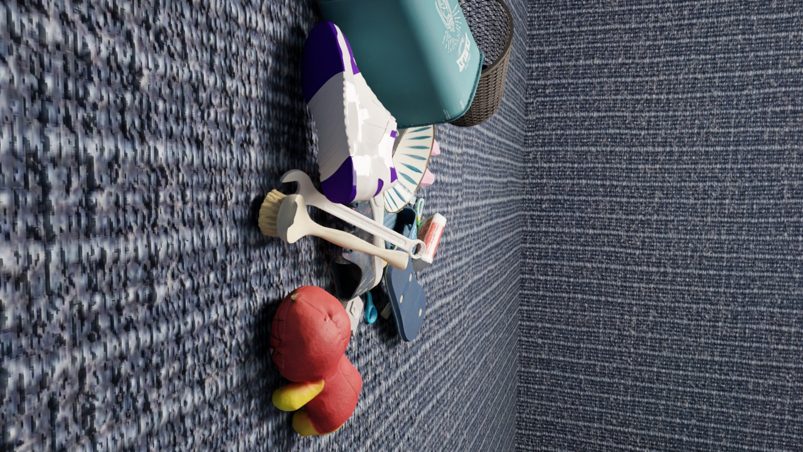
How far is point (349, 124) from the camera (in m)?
0.717
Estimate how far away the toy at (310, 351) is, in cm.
75.4
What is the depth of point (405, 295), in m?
1.059
